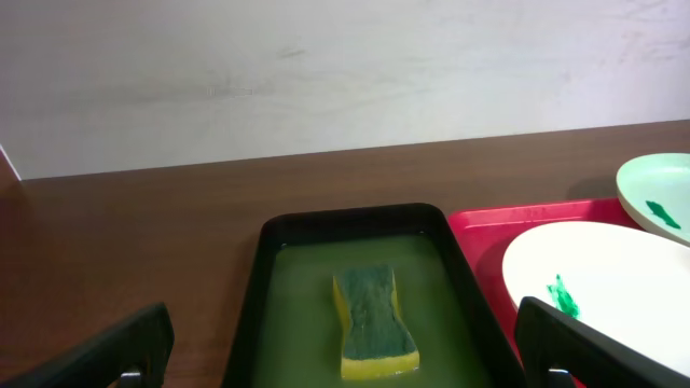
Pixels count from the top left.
Prompt: Which half of the frame is the better place to drop a tool that must not touch the part of the white plate at [621, 267], left or right?
Response: Left

Prompt: The red tray at [487, 227] lands on which side, left or right, if the image is flipped side-to-side?
Response: Left

